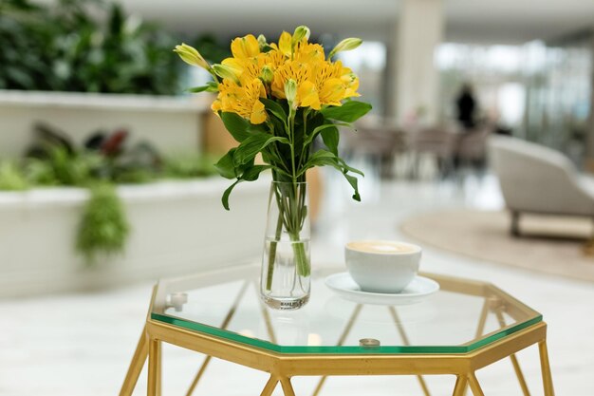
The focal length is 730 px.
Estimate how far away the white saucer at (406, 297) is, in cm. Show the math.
Opposite edges: (325, 284), (439, 289)
Actual size ~ 28.6 cm
Apparent size = sqrt((439 - 325)**2 + (289 - 284)**2) = 114 px
Depth = focal length * actual size / apparent size = 730 * 28.6 / 114 = 183.1 cm
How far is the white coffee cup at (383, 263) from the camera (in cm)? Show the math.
Opposite edges: (344, 257), (421, 257)
Actual size ~ 18.8 cm
Apparent size = 421 - 344 = 77 px
Depth = focal length * actual size / apparent size = 730 * 18.8 / 77 = 178.2 cm
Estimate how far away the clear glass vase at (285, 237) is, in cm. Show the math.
Opposite edges: (285, 182), (285, 310)
Actual size ~ 29.2 cm
Apparent size = 310 - 182 = 128 px
Depth = focal length * actual size / apparent size = 730 * 29.2 / 128 = 166.5 cm
